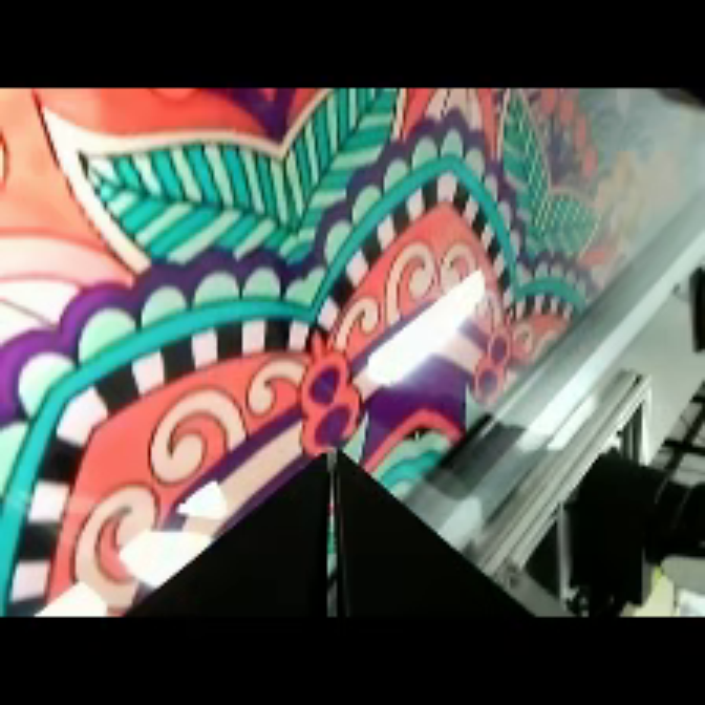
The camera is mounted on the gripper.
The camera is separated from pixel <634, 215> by 80.3 cm.
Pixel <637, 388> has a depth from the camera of 87.1 cm.
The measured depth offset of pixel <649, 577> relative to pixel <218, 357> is 36.4 cm.
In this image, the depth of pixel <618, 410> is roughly 83.6 cm.
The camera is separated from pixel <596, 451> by 78.1 cm.
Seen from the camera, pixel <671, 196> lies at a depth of 86.9 cm.
